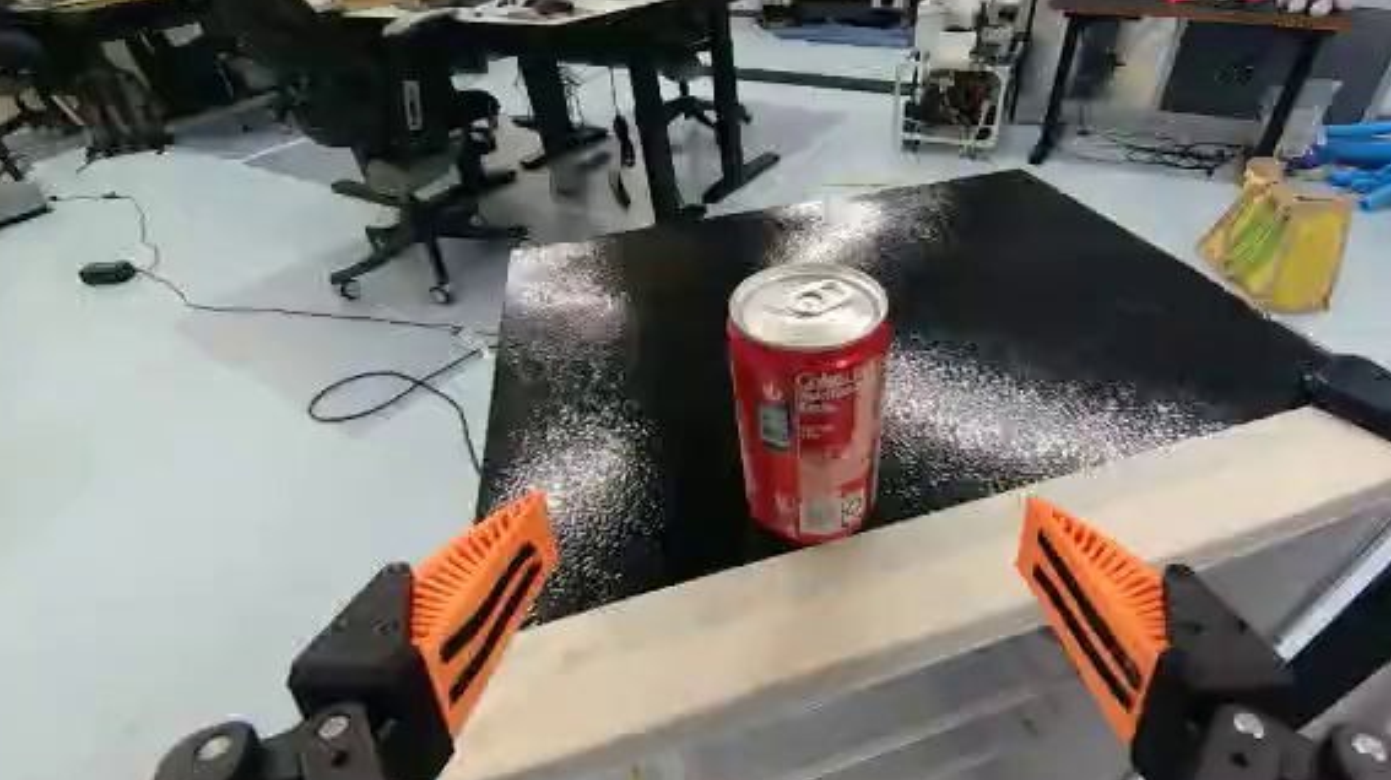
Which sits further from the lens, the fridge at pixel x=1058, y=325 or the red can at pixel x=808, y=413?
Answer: The fridge.
